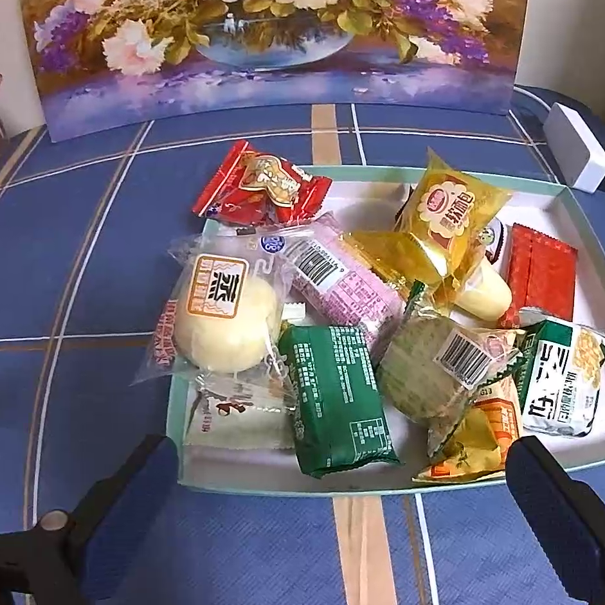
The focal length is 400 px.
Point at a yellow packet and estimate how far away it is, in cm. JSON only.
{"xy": [451, 212], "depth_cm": 21.2}
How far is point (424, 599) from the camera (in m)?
0.164
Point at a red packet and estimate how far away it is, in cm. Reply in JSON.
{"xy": [261, 186], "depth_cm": 24.6}
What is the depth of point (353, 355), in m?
0.202
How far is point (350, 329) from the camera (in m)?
0.207
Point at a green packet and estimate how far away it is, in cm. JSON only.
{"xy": [339, 398], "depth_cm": 18.8}
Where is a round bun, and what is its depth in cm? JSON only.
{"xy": [226, 331], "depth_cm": 17.7}
